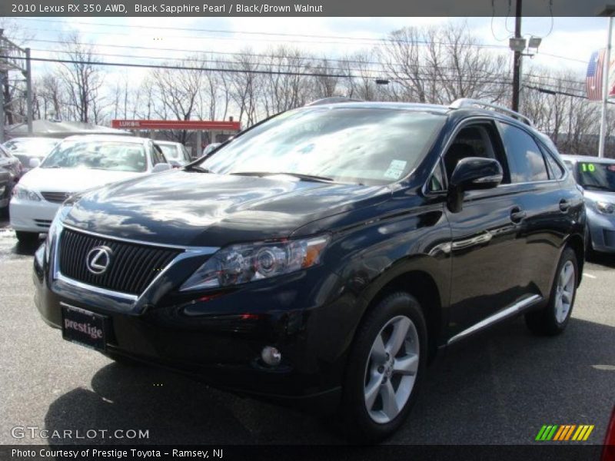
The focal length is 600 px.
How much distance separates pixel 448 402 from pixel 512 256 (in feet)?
3.65

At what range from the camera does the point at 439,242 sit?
3279 millimetres

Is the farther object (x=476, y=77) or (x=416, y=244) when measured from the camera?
(x=476, y=77)

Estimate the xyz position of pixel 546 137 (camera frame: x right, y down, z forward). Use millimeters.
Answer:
(2157, -844, 5387)

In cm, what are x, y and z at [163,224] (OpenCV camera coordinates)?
(-67, -3, 277)

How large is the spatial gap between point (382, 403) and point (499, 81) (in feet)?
127

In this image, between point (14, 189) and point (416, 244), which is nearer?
point (416, 244)

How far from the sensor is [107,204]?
3115 mm

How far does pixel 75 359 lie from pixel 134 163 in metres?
5.79

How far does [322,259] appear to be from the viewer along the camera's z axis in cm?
260

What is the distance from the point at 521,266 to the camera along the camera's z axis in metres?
4.22

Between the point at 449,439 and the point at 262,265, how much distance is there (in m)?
1.48

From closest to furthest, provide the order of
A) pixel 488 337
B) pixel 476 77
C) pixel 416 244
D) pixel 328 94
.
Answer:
pixel 416 244 < pixel 488 337 < pixel 476 77 < pixel 328 94

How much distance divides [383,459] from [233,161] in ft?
6.99

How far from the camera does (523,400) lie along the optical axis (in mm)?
3725

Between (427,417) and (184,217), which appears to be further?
(427,417)

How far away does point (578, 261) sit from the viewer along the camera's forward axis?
544cm

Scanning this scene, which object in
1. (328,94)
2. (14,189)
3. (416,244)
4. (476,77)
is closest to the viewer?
(416,244)

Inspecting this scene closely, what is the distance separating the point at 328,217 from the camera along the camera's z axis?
275 centimetres

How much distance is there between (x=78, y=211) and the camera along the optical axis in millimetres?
3186

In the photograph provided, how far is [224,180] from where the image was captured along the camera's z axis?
3.53 metres

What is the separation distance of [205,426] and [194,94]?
219 ft

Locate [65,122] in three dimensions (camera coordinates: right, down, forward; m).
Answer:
(-22.59, -10.09, 55.69)
